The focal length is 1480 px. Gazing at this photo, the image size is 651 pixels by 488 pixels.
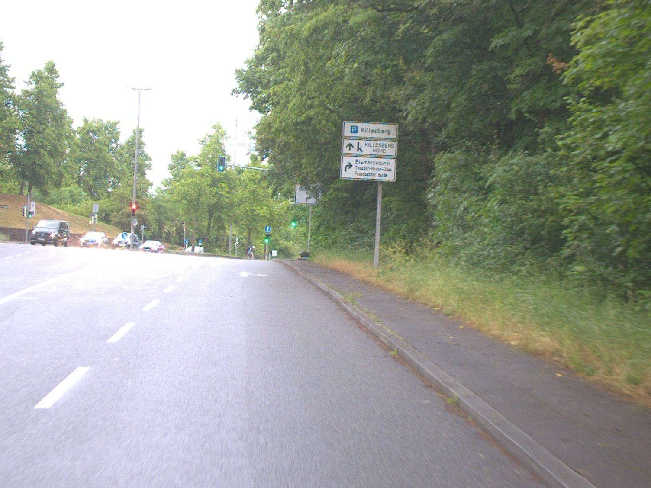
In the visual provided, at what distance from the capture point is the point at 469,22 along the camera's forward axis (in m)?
28.9

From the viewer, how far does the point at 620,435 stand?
975 cm

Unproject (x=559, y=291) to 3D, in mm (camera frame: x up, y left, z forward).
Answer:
(-629, -3094, 19694)

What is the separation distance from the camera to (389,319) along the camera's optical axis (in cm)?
2006

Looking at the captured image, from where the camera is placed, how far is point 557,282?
20571mm

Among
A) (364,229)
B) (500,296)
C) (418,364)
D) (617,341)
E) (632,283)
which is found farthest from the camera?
(364,229)

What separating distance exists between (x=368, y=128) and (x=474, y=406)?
29.0 meters

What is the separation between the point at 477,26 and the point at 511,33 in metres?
1.74

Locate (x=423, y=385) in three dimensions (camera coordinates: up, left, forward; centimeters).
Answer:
(-125, -87, 1326)

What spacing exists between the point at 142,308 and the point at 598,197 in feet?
23.5

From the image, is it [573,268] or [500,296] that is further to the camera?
[573,268]

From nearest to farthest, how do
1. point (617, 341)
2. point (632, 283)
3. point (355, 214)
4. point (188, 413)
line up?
point (188, 413) → point (617, 341) → point (632, 283) → point (355, 214)

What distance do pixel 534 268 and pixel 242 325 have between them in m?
5.07

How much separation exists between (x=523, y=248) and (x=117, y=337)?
26.2ft

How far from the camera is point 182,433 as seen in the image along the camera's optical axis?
1012cm

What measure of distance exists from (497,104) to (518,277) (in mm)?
8277

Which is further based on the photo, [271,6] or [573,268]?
[271,6]

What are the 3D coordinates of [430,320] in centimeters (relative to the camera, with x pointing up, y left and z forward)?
(-103, -142, 2017)

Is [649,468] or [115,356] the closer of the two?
[649,468]

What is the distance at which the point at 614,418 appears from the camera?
10.6 meters

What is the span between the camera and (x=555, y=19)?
26226 millimetres

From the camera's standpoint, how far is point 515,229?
23943 mm

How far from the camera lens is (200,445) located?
9.75 meters
